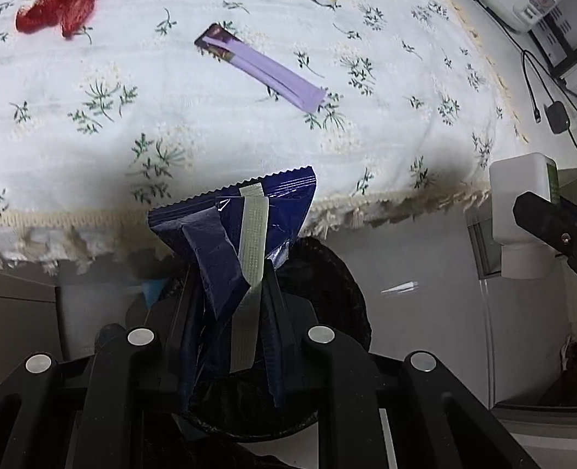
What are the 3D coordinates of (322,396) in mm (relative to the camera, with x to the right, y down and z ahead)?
(9, 37, 70)

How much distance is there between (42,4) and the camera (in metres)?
0.155

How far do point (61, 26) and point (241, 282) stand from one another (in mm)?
228

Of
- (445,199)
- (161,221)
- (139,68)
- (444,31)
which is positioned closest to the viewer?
(161,221)

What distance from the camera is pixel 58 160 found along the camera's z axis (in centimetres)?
16.1

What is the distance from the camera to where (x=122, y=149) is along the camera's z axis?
6.96 inches

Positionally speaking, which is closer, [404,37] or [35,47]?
[35,47]

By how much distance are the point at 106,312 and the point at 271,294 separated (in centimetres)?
94.9

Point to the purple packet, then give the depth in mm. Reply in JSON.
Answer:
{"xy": [265, 71], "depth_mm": 221}

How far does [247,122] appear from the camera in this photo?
0.695 ft

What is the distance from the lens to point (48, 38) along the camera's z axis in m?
0.171

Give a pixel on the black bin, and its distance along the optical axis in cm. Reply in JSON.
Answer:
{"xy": [336, 289], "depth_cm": 46.9}

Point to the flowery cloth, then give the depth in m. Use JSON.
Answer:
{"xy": [14, 142], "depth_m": 0.151}

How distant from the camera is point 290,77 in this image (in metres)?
0.230

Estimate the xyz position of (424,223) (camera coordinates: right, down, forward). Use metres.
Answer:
(0.585, -0.035, 1.363)

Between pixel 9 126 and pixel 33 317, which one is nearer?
pixel 9 126

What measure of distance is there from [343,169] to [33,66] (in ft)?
0.770

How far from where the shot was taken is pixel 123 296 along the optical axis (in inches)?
35.05

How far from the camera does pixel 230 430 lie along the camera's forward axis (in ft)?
1.231

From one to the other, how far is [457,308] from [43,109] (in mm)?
1580
